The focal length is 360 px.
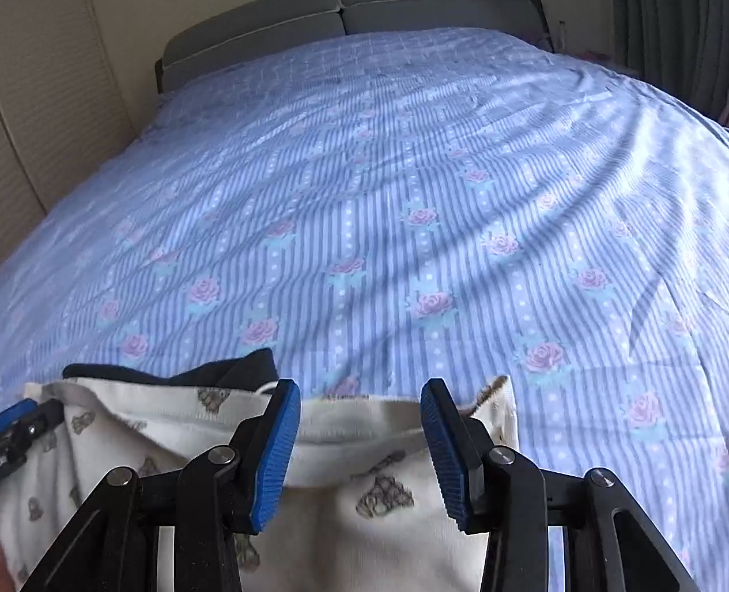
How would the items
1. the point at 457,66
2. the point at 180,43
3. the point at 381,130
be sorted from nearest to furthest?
1. the point at 381,130
2. the point at 457,66
3. the point at 180,43

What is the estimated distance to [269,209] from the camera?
0.987 feet

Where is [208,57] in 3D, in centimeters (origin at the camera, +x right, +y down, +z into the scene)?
(-70.0, -107.9, 122.4)

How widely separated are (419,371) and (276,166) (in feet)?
1.003

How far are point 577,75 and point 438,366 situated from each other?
927 mm

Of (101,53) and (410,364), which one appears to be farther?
(101,53)

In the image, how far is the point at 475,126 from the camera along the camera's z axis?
0.377 meters

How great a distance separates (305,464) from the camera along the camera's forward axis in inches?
5.27

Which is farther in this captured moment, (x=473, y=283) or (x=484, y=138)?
(x=484, y=138)

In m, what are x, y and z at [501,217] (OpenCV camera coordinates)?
(0.097, -0.055, 0.234)

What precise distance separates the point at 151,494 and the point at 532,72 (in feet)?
3.117

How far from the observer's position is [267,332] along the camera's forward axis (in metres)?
0.203

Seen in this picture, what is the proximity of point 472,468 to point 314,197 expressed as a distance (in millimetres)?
270

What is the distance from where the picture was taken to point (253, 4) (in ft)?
3.816

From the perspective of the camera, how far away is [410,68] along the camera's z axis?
739 millimetres

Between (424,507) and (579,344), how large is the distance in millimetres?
112

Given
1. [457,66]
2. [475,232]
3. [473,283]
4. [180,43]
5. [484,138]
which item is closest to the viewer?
[473,283]

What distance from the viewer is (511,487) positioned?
6.4cm

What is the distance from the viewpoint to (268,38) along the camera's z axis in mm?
1196

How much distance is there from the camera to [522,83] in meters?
0.562

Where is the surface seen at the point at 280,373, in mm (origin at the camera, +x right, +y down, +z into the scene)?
(-44, 41, 181)

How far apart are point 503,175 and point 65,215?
789 millimetres

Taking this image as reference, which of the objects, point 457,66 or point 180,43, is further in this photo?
point 180,43
